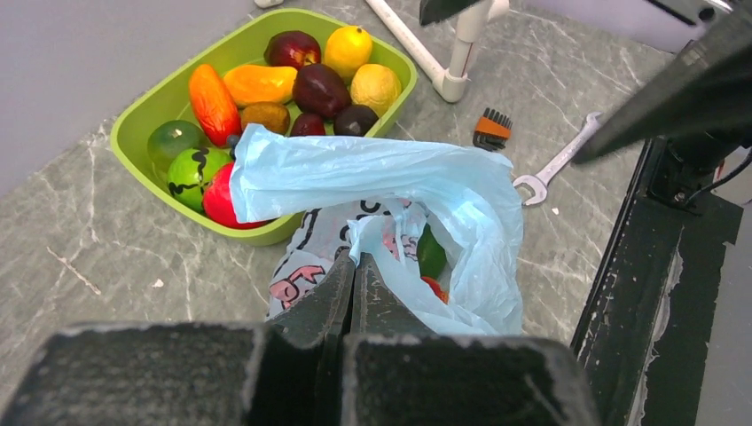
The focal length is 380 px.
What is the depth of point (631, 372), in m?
0.400
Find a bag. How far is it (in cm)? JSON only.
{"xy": [387, 177], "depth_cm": 24.0}
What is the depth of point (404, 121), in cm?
58.0
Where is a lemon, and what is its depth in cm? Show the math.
Location: (377, 86)
Opposite edges: (366, 104), (386, 67)
Size in the image = √((386 − 366)² + (104 − 67)²) = 42 px
Real size ≈ 6.0 cm
Distance from the camera = focal length × real size / size in the image = 380 × 6.0 / 42 = 54.3 cm
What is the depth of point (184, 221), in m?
0.490
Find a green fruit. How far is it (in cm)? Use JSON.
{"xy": [197, 164], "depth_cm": 43.1}
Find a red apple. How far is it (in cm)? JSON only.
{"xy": [293, 49], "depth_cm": 56.2}
